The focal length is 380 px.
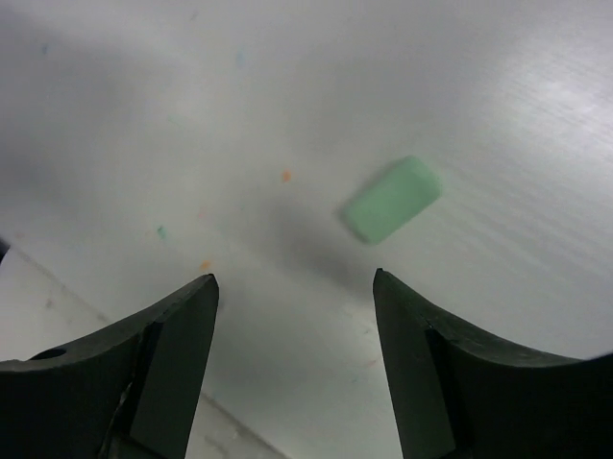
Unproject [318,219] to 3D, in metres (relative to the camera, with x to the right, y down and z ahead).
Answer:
(0.006, -0.005, 0.192)

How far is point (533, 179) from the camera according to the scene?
0.527ft

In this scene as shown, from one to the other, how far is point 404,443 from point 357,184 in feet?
0.37

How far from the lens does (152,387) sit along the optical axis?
87 mm

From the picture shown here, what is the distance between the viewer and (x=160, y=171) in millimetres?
216

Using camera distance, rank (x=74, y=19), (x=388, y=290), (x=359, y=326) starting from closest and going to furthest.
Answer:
(x=388, y=290)
(x=359, y=326)
(x=74, y=19)

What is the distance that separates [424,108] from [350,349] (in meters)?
0.12

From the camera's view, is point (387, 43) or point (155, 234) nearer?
point (387, 43)

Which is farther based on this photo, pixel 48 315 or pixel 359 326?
pixel 48 315

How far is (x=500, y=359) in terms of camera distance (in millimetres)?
65

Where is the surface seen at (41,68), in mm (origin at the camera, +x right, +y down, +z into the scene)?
(-163, -99, 232)

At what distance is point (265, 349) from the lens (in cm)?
21.1

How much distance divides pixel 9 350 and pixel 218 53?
0.26 meters

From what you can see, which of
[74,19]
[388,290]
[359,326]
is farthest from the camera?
[74,19]

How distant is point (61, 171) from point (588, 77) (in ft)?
0.93

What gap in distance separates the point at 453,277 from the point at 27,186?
26.8cm

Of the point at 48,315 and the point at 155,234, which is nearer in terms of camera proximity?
the point at 155,234

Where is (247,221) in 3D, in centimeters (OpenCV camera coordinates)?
(-3.2, -0.4, 20.4)

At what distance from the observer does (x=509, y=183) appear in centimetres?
16.4

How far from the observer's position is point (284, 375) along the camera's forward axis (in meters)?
0.21

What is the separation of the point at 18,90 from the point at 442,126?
25.7cm

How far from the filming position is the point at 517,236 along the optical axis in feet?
0.54

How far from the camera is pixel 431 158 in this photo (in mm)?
172
